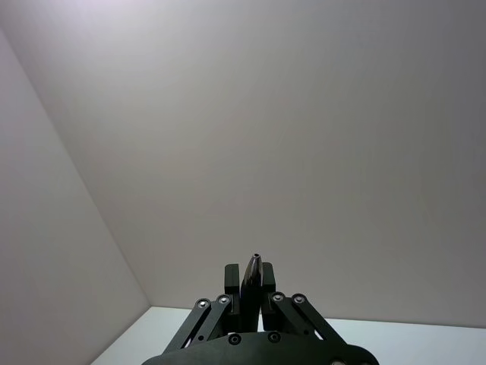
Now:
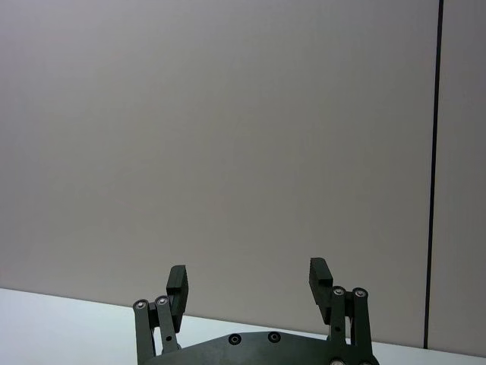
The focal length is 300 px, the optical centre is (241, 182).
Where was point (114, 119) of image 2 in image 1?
[231, 185]
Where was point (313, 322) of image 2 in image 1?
[445, 320]
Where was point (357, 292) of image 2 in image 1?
on the gripper
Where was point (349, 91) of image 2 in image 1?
[430, 129]
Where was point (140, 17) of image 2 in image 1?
[231, 109]
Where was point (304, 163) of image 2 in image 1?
[401, 193]
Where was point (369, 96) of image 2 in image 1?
[451, 130]
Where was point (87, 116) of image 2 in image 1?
[210, 187]
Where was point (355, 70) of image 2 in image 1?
[431, 110]
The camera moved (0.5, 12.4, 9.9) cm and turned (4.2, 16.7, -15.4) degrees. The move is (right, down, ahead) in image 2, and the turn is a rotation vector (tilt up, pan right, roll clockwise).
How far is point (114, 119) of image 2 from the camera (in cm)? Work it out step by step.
Match in image 1: (231, 185)
Lens distortion: small
Corrected for the turn = (231, 185) rotated by (-4.2, -16.7, 15.4) degrees = (137, 193)
Parallax in y = 193 - 119 = 74 px
Pixels from centre = 193 - 182 = 11 px
Depth = (focal length * move down - pixels from centre * move ahead) / parallax = (300 * 12.4 - 11 * 9.9) / 74 = (3720 - 108.9) / 74 = 3611.1 / 74 = 48.8 cm
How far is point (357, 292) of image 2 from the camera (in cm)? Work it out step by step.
Match in image 1: it moves with the camera, so can't triangulate
Depth ≈ 13.9 cm
